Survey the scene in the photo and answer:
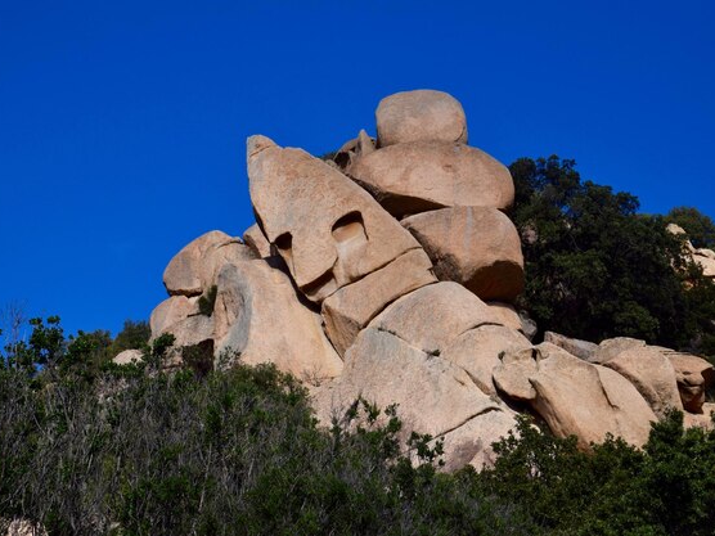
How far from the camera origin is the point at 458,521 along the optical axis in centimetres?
1741

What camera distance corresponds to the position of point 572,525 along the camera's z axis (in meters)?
19.7

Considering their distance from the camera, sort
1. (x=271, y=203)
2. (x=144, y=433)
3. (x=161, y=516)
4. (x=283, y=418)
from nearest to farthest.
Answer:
(x=161, y=516) < (x=144, y=433) < (x=283, y=418) < (x=271, y=203)

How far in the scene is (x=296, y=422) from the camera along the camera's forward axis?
22.7 m

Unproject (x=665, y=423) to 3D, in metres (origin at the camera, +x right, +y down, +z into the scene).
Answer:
(5.53, 2.79, 18.97)

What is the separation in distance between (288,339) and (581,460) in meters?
10.6

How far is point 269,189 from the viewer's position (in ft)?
103

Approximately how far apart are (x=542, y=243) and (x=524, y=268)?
3.10 meters

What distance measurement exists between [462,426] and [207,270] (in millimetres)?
15404

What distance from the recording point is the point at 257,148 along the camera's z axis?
107 feet

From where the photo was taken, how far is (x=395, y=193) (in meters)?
33.5

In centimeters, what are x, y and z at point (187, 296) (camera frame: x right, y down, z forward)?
(-638, 106, 3963)

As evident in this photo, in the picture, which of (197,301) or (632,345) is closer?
(632,345)

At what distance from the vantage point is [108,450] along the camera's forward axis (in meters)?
17.9

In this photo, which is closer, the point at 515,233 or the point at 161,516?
the point at 161,516

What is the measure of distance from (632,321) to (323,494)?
70.4ft

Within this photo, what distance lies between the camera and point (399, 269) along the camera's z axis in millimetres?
29854

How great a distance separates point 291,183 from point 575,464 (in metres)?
13.2

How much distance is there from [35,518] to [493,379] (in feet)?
44.4

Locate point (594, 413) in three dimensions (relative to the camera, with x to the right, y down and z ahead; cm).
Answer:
(550, 337, 2449)

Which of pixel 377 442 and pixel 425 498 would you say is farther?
pixel 377 442

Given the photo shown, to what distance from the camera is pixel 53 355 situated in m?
21.7

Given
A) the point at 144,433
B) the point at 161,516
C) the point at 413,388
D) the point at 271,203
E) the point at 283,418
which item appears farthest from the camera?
the point at 271,203
